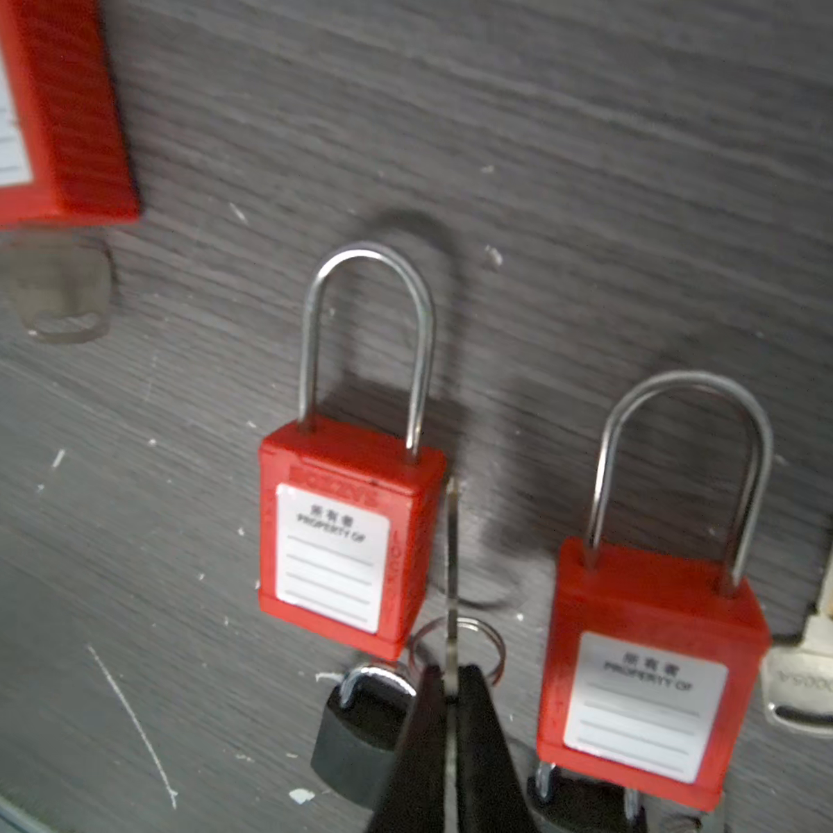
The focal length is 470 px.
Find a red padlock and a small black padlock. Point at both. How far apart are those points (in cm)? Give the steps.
Red padlock: at (351, 484), depth ≈ 9.9 cm
Small black padlock: at (369, 701), depth ≈ 14.2 cm
Gap in the image plane ≈ 6.7 cm
Depth gap = 14.2 − 9.9 = 4.3 cm
Distance = √(gap in the image plane² + depth gap²) = √(6.7² + 4.3²) = 8.0 cm
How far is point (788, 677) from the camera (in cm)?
10.5
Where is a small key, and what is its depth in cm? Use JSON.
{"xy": [823, 686], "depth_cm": 10.3}
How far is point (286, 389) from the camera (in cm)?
12.1
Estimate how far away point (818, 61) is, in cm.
7.5
